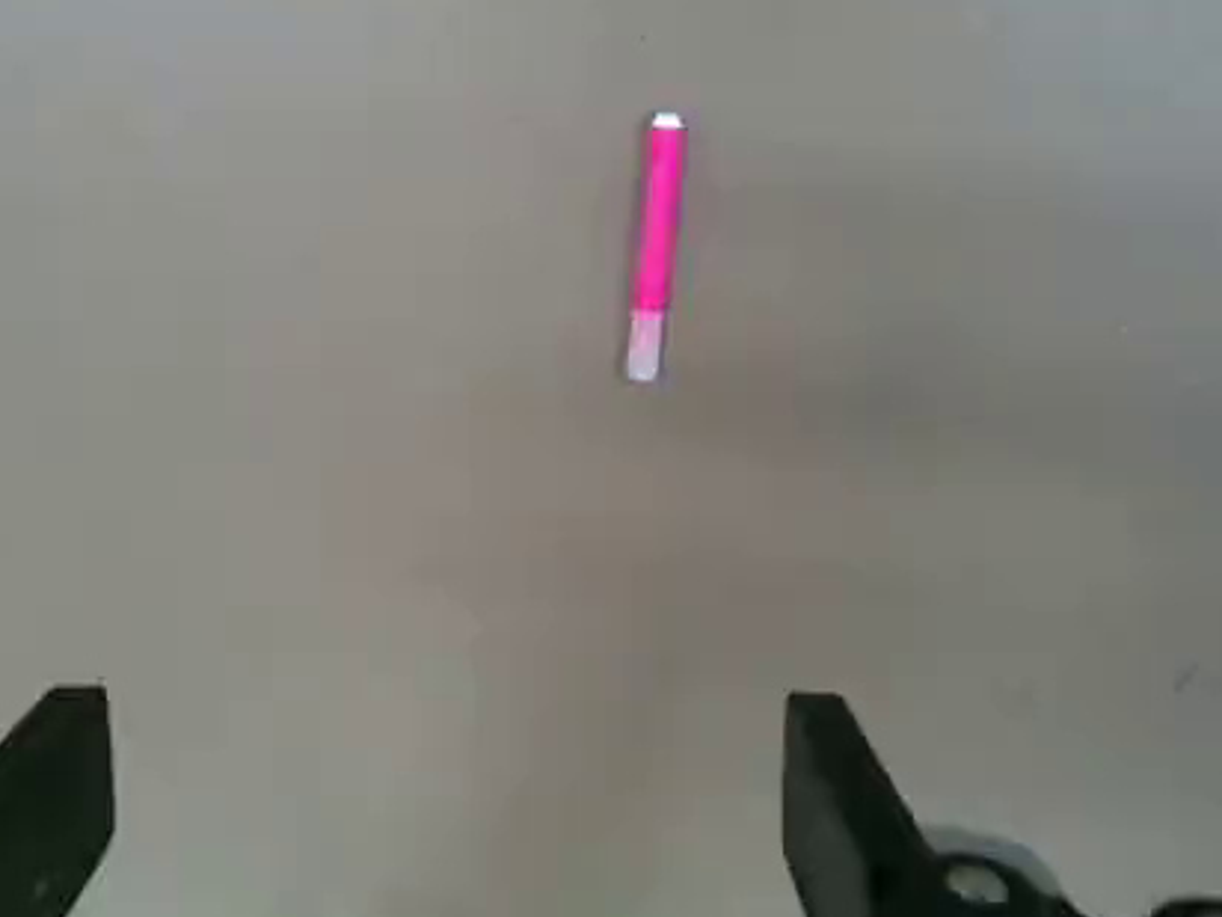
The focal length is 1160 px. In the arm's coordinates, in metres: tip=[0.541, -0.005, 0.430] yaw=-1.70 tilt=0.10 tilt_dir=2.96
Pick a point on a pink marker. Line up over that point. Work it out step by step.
Pink marker: pixel (654, 247)
Going straight down, the gripper lands at: (517, 246)
Offset right in the picture ≈ 0.067 m
Offset up in the picture ≈ 0.001 m
Picture right, in the arm's axes = (cos(yaw), sin(yaw)) = (cos(-1.70), sin(-1.70)) = (-0.129, -0.992)
Picture up, in the arm's axes = (-sin(yaw), cos(yaw)) = (0.992, -0.129)
Move = offset right * picture right + offset up * picture up = 0.067 * (-0.129, -0.992) + 0.001 * (0.992, -0.129) = (-0.008, -0.067) m
Target = tip + move = (0.541, -0.005) + (-0.008, -0.067) = (0.533, -0.072) m
Distance to move = sqrt((-0.008)^2 + (-0.067)^2) = 0.067 m
Lined up to begin with (within 0.02 m)? 0.067 >= 0.02, so no
